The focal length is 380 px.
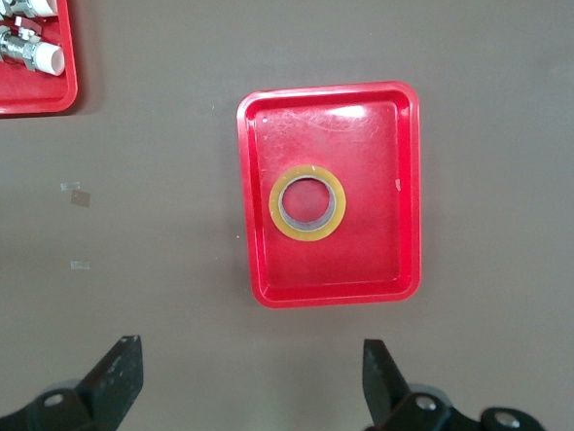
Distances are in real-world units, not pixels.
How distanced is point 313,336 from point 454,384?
0.853 ft

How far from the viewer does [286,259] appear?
610 mm

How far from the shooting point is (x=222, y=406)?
661 millimetres

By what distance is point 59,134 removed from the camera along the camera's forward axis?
574mm

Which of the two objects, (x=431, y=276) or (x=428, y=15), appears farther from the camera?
(x=431, y=276)

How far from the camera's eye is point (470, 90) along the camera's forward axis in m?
0.562

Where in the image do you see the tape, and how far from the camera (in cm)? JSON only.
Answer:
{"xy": [307, 234], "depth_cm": 55.0}

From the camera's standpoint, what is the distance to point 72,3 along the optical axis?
1.764ft

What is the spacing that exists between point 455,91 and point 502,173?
0.147m

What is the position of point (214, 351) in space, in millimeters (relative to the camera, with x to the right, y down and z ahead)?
(-124, 232, 642)

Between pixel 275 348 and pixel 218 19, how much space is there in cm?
52.8

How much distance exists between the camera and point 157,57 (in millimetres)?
553

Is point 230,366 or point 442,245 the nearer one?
point 442,245

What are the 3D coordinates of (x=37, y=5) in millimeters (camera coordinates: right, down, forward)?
(-338, -285, 496)

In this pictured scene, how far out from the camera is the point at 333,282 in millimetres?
616

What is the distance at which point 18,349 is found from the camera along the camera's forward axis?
64.1 centimetres

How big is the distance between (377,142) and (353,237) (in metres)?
0.153
